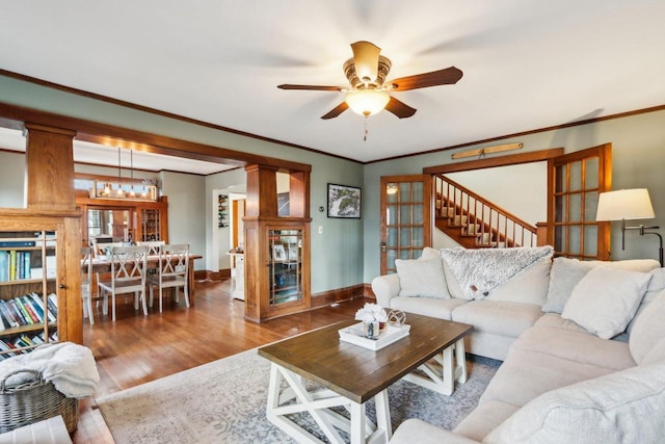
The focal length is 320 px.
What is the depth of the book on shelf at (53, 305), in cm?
253.1
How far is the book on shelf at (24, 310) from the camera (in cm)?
242.6
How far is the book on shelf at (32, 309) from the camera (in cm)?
245.1
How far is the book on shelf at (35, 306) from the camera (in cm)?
247.9
